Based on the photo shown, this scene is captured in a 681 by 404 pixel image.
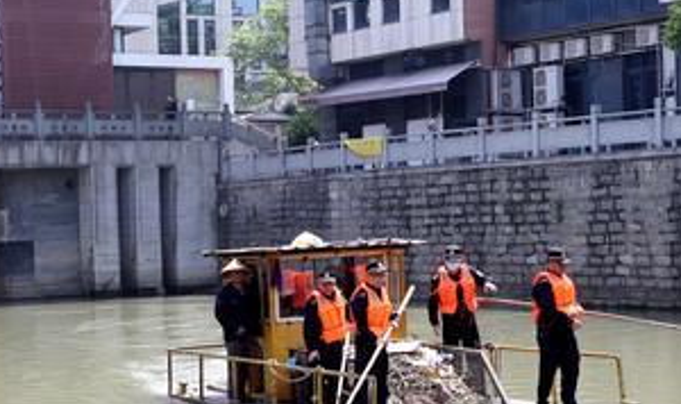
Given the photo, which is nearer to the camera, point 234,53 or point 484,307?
point 484,307

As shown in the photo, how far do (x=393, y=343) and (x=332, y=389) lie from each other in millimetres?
809

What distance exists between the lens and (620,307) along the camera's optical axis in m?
30.4

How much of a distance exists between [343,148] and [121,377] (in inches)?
727

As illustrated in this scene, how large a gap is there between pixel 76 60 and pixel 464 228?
1599 cm

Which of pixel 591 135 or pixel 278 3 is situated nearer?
pixel 591 135

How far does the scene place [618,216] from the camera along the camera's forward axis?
30605mm

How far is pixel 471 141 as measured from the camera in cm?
3479

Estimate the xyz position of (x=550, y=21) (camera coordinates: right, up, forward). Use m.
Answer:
(6.73, 5.81, 45.00)

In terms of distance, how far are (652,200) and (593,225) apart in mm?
1848

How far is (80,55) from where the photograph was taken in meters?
44.3

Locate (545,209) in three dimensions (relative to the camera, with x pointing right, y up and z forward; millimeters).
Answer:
(4752, -188, 32406)

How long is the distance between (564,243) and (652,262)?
8.61ft

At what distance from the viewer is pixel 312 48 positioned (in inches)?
2077

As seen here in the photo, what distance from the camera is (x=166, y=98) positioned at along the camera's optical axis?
1886 inches

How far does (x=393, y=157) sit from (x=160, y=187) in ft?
29.6

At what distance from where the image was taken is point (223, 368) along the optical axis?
21.9 meters

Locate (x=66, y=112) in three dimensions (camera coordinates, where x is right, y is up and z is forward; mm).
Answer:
(-8770, 2879, 43634)

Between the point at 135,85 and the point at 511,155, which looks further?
the point at 135,85

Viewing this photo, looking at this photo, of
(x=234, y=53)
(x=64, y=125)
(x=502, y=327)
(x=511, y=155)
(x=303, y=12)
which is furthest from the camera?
(x=234, y=53)

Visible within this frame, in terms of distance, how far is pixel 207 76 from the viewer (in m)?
49.2

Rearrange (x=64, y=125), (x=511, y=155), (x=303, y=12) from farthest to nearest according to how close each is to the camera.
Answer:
1. (x=303, y=12)
2. (x=64, y=125)
3. (x=511, y=155)

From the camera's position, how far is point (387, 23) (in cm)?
4958
